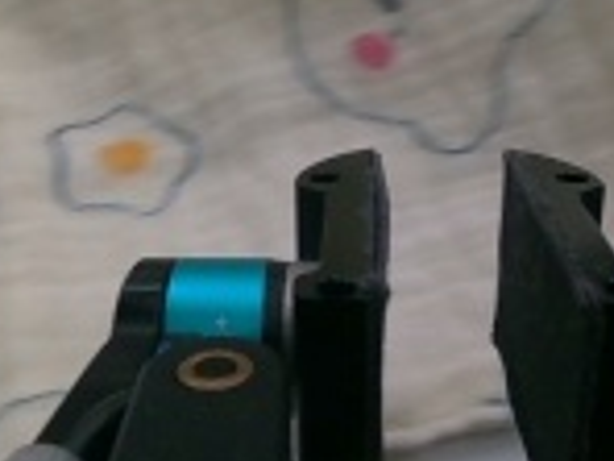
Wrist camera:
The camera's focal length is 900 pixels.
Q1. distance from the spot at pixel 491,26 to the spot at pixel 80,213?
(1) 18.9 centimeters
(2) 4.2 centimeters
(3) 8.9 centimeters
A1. 3

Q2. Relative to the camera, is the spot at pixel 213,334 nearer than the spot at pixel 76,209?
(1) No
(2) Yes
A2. 2

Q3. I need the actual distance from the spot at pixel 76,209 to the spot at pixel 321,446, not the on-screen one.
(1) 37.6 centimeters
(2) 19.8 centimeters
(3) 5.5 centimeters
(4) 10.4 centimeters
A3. 4

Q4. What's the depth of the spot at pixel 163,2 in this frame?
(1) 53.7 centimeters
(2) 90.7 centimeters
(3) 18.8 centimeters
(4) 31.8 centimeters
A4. 3

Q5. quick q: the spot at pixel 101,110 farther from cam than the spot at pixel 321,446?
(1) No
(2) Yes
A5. 2

